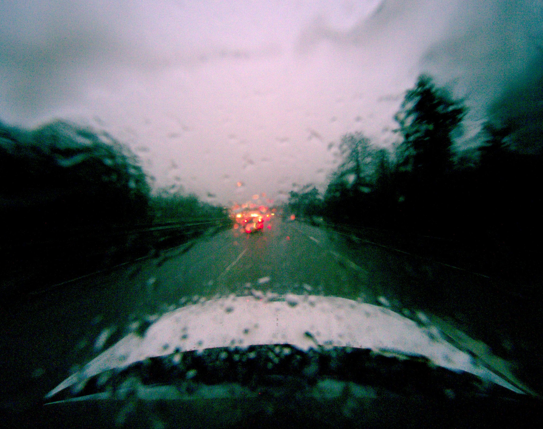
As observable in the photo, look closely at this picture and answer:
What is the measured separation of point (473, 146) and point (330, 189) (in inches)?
1110

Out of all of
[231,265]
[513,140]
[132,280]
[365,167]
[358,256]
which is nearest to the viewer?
[132,280]

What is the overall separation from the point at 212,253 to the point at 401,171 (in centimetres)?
2189

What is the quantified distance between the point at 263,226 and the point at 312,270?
1067 centimetres

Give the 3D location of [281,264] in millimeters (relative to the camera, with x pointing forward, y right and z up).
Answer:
(6546, 311, -1506)

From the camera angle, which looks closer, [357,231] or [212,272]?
[212,272]

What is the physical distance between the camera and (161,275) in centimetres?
565

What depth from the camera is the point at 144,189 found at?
37.8 metres

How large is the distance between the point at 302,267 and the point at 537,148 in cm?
1392

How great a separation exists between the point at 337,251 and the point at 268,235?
847 centimetres

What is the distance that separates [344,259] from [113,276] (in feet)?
22.1

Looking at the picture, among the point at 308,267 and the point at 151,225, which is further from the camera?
the point at 151,225

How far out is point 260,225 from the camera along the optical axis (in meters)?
16.5

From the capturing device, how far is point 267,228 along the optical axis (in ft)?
54.4

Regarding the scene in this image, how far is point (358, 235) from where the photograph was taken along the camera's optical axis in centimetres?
1594

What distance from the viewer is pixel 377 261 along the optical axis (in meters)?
7.25

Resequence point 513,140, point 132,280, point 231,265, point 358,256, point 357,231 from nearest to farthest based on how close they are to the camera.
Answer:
point 132,280
point 231,265
point 358,256
point 513,140
point 357,231

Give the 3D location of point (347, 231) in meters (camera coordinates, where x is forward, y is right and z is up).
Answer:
(19.14, 6.82, -1.53)

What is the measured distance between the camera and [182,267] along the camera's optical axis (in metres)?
6.30

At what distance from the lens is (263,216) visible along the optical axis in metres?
16.5

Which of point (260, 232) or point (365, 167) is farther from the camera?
point (365, 167)

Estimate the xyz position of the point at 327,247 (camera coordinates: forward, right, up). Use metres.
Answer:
(9.86, 2.58, -1.50)

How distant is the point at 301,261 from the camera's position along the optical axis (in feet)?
22.3
